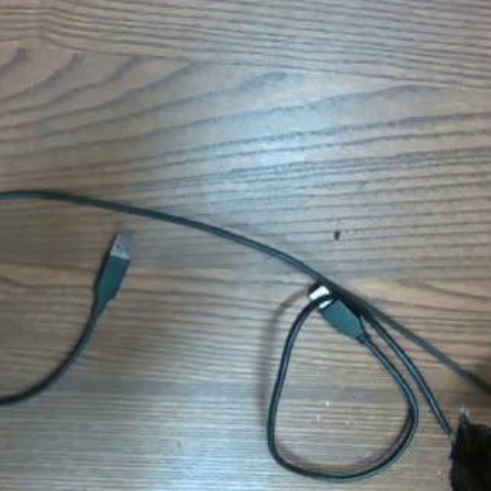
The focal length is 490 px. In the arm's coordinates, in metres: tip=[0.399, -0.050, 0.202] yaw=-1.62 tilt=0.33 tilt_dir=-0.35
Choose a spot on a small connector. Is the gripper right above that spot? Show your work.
Small connector: pixel (338, 314)
Going straight down, the gripper lands at: (185, 275)
Gap right in the image ≈ 0.096 m
Gap up in the image ≈ -0.025 m
Image right, in the arm's axes = (cos(yaw), sin(yaw)) = (cos(-1.62), sin(-1.62)) = (-0.049, -0.999)
Image up, in the arm's axes = (-sin(yaw), cos(yaw)) = (0.999, -0.049)
Move = gap right · image right + gap up · image up = 0.096 · (-0.049, -0.999) + (-0.025) · (0.999, -0.049) = (-0.030, -0.095) m
Target = tip + move = (0.399, -0.050) + (-0.030, -0.095) = (0.369, -0.145) m
Distance to move = √((-0.030)² + (-0.095)²) = 0.100 m
Lined up (within 0.02 m)? 0.100 ≥ 0.02, so no
